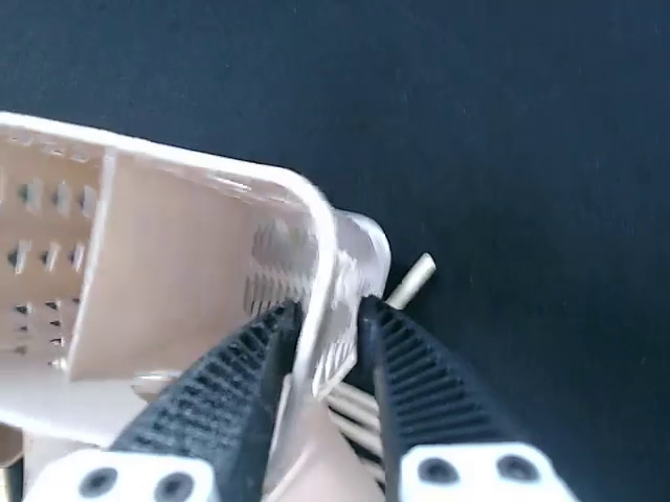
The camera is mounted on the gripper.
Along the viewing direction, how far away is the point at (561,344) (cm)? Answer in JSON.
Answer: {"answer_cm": 25}
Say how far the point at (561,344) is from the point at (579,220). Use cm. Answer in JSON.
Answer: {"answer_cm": 7}
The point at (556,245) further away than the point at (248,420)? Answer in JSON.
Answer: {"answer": true}
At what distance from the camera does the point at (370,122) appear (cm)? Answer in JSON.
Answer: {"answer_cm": 29}
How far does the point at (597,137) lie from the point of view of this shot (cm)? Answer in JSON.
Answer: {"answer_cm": 27}
